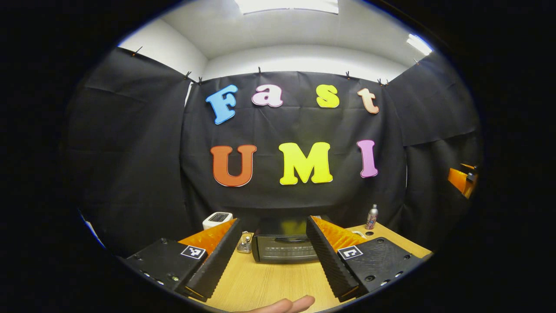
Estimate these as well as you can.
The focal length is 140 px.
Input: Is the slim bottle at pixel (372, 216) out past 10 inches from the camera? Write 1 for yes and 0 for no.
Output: 1
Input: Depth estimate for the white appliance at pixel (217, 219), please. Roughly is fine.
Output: 22 inches
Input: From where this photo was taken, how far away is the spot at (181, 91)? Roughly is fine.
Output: 28 inches
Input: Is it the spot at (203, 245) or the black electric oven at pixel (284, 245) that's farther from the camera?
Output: The black electric oven at pixel (284, 245)
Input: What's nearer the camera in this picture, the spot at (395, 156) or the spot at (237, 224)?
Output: The spot at (237, 224)
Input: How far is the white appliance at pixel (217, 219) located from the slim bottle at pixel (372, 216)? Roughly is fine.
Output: 31 inches
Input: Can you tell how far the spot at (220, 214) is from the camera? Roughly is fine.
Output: 25 inches
